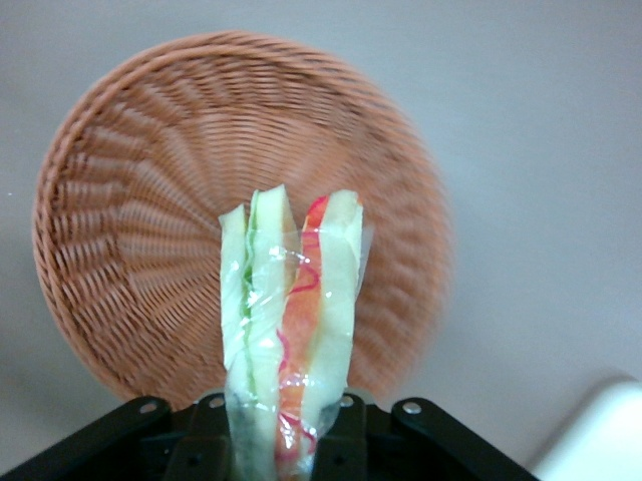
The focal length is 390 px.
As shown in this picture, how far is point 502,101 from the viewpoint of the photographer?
0.303m

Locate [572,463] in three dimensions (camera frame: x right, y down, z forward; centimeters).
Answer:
(22.9, 20.1, 35.7)

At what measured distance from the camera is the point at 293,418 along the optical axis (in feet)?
0.332

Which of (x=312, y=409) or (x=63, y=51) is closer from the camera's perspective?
(x=312, y=409)

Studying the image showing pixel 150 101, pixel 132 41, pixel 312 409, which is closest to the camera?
pixel 312 409

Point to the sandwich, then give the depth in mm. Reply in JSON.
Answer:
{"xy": [290, 300], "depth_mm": 115}

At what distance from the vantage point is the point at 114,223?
0.314m

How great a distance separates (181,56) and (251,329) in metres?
0.212

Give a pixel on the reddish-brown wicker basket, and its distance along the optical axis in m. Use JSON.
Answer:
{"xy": [130, 200], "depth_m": 0.313}

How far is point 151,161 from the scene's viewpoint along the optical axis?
12.06 inches

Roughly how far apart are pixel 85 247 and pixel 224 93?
0.159m

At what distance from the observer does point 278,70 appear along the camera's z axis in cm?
26.0

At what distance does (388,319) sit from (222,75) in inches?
8.53

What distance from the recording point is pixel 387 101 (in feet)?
0.825

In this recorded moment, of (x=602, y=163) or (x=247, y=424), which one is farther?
(x=602, y=163)

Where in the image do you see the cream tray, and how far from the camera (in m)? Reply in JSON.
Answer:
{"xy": [602, 435], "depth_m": 0.351}

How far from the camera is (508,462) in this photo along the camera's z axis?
9.0 centimetres

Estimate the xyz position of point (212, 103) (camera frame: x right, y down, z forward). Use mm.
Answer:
(-84, -107, 292)

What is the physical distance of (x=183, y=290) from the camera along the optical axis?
323 millimetres

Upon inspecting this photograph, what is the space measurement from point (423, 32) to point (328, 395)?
0.288 m
